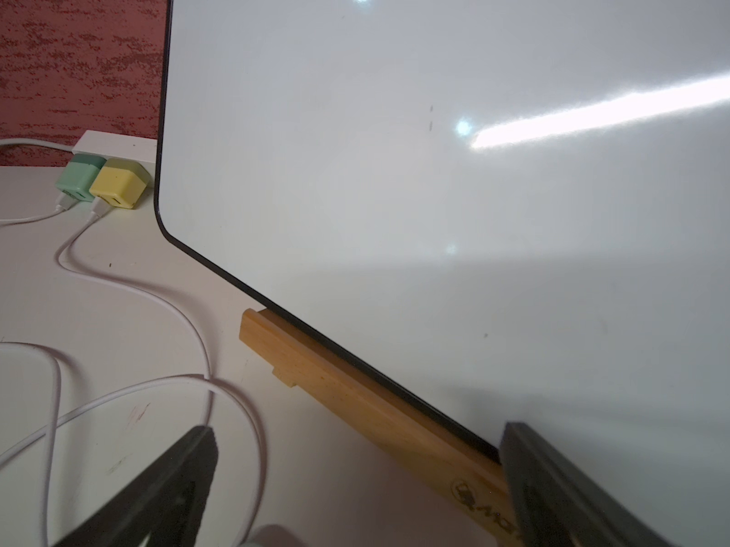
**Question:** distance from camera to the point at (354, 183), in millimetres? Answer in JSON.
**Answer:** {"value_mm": 147}

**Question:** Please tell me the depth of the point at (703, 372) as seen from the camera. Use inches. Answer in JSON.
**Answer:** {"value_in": 4.0}

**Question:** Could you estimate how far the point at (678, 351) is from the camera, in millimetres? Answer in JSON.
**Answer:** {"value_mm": 102}

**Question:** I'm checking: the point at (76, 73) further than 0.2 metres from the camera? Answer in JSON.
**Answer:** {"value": true}

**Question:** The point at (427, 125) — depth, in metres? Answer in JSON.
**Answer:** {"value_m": 0.126}

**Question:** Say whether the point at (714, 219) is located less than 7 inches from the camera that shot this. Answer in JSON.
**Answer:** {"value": true}

